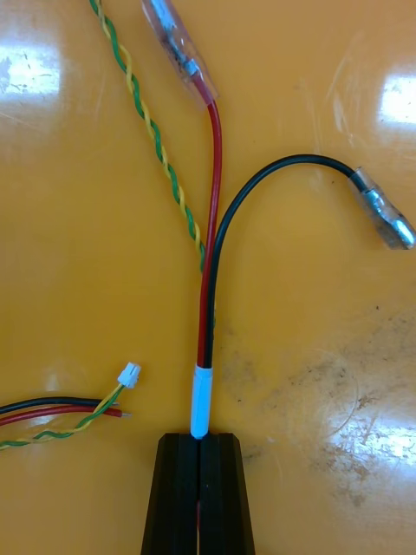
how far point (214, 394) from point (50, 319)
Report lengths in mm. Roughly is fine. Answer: 49 mm
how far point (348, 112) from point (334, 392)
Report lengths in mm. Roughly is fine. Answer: 73 mm
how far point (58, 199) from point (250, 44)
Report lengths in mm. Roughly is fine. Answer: 55 mm
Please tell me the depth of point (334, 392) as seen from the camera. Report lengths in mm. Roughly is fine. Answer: 97 mm
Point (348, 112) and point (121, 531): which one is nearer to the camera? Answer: point (348, 112)
